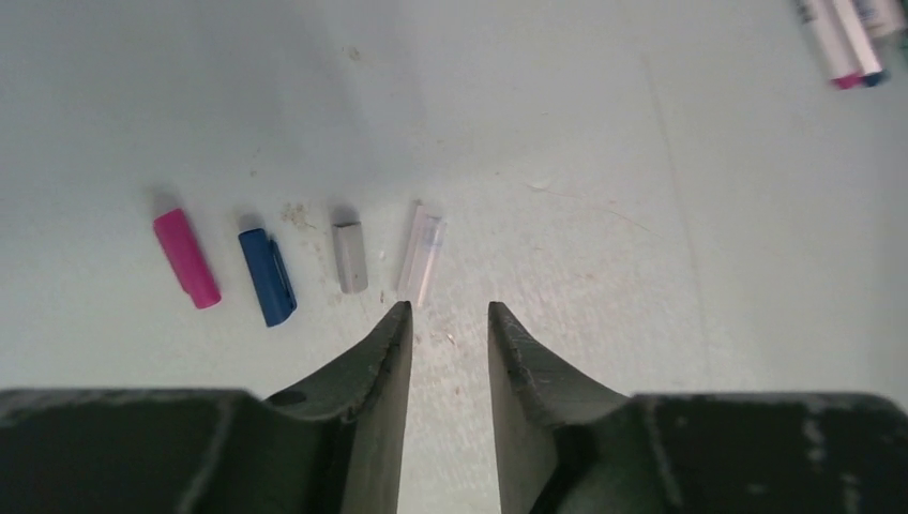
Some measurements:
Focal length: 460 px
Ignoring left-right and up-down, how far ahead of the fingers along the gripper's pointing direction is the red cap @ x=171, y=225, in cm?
4.4
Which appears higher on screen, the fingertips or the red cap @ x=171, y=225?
the red cap @ x=171, y=225
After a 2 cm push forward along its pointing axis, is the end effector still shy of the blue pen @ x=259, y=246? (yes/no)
yes
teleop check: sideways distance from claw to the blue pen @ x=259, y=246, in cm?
left by 7.9
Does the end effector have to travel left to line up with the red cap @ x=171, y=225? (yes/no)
yes
